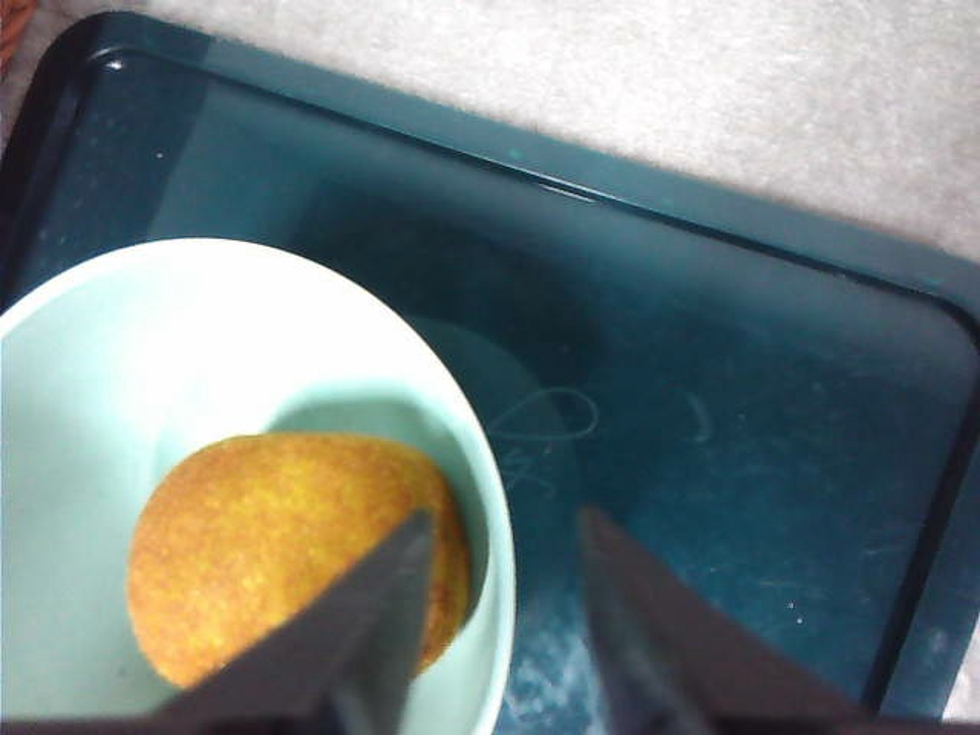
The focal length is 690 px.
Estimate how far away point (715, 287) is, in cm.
16.4
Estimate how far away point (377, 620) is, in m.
0.086
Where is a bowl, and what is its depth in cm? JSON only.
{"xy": [92, 397], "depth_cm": 15.5}
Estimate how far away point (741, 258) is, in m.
0.163
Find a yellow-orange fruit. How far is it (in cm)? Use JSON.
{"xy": [274, 552], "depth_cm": 12.9}
